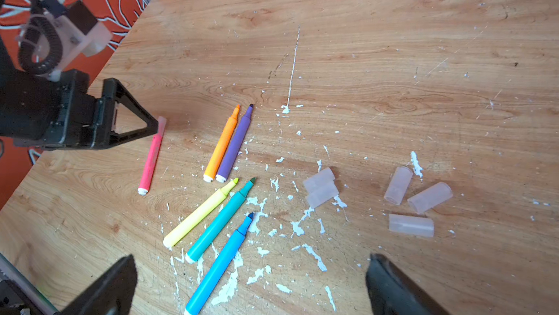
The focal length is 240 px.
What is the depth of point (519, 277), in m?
0.20
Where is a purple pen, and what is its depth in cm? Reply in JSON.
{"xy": [232, 151], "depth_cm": 35.5}
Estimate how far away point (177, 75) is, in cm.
52.0
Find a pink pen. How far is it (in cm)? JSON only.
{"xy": [148, 172], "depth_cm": 39.9}
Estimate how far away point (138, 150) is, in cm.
44.5
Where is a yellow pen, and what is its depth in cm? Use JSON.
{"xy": [215, 199], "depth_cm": 32.5}
